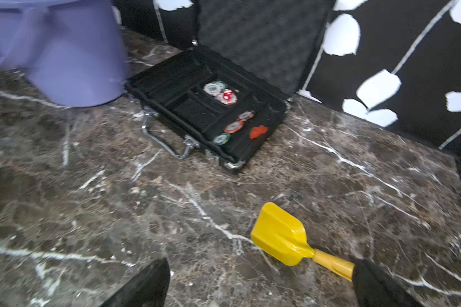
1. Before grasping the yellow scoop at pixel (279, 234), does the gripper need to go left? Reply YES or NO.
NO
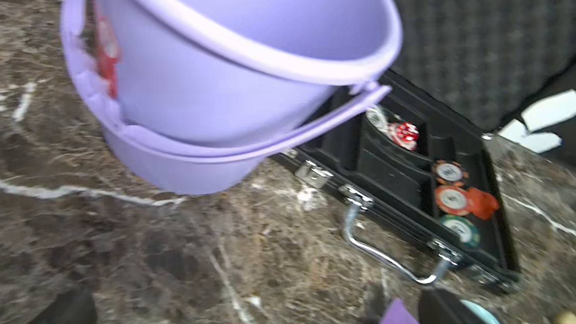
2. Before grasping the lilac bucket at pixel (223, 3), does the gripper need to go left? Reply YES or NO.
YES
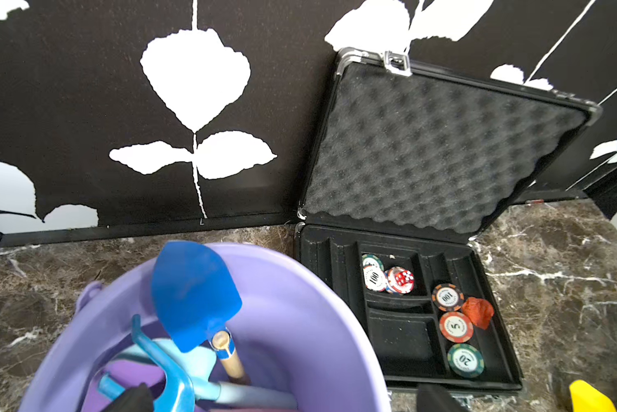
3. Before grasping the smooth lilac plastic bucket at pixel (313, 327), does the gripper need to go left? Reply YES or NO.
NO
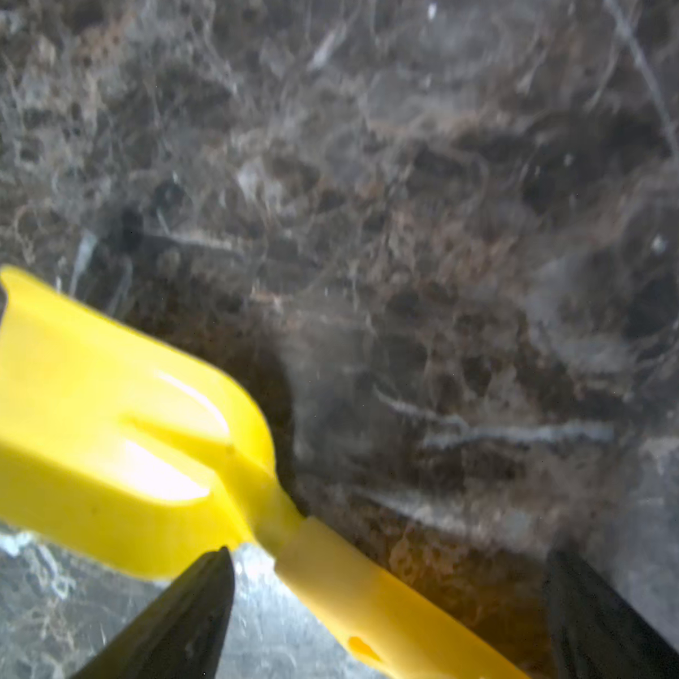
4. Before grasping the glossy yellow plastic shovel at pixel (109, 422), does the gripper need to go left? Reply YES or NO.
YES
